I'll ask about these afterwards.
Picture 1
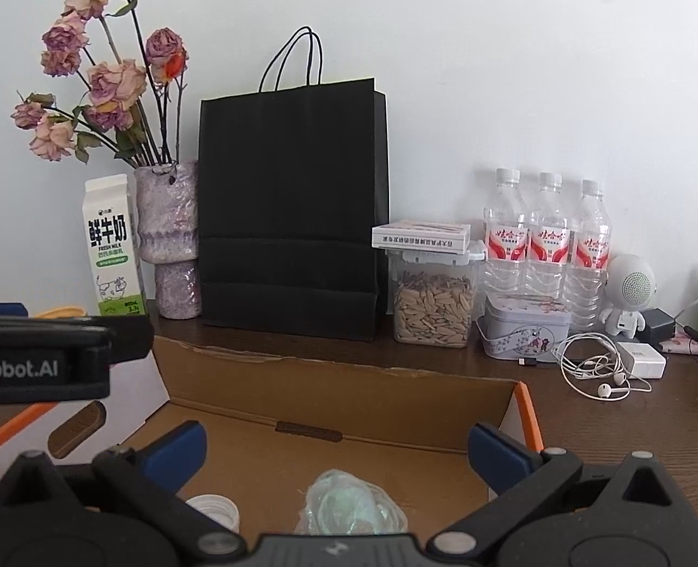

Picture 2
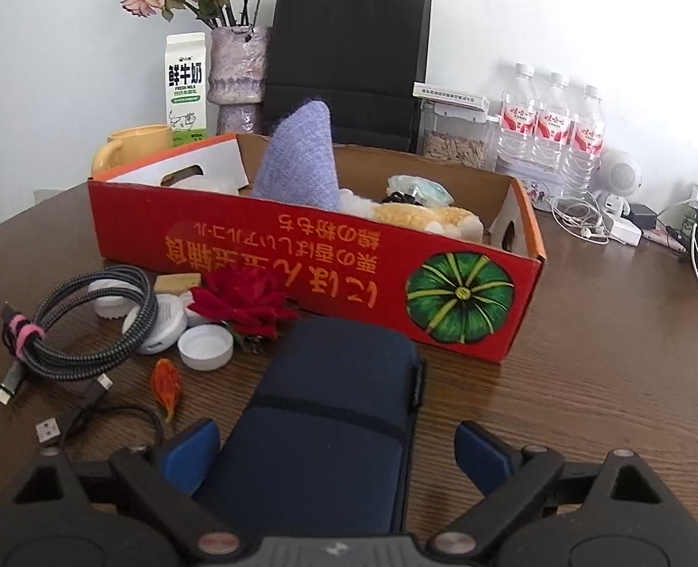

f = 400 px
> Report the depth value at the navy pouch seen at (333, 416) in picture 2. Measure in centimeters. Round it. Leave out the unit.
13
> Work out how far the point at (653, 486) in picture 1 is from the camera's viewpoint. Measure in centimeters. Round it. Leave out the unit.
6
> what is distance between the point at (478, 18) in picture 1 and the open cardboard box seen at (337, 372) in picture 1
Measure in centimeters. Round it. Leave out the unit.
53
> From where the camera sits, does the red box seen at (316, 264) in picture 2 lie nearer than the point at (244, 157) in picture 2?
yep
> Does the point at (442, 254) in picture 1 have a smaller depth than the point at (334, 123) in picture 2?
yep
